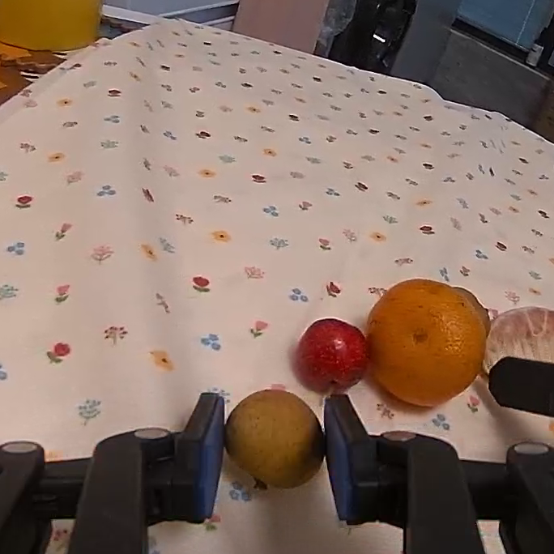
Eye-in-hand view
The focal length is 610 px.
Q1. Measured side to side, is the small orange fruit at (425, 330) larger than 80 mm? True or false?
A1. false

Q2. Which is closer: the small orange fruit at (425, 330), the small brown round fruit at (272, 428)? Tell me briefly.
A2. The small brown round fruit is nearer.

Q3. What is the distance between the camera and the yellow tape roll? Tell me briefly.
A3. The depth is 347 mm.

